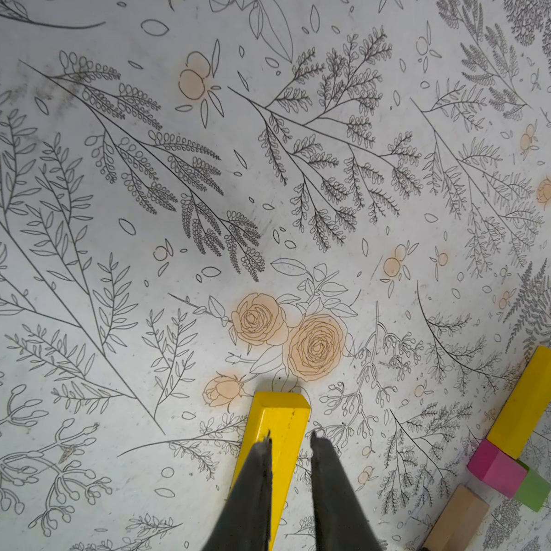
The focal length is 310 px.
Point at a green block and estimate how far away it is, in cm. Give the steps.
Pixel: (533, 490)
Endpoints: (518, 501), (536, 472)
Span in pixels = √((536 - 518)² + (501 - 472)²) = 34 px
True span ≈ 3.0 cm
Depth = focal length × true span / span in pixels = 310 × 3.0 / 34 = 27.4 cm
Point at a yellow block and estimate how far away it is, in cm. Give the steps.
Pixel: (533, 393)
Endpoints: (512, 392), (544, 410)
Span in pixels = √((544 - 512)² + (410 - 392)²) = 37 px
True span ≈ 3.2 cm
Depth = focal length × true span / span in pixels = 310 × 3.2 / 37 = 26.8 cm
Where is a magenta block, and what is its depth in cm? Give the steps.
Pixel: (493, 465)
Endpoints: (487, 484), (507, 455)
Span in pixels = √((507 - 487)² + (484 - 455)²) = 35 px
True span ≈ 2.9 cm
Depth = focal length × true span / span in pixels = 310 × 2.9 / 35 = 25.7 cm
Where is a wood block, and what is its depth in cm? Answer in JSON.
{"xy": [453, 531], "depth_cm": 25.9}
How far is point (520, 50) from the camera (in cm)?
19.5
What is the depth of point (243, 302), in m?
0.158
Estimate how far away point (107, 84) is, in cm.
11.8
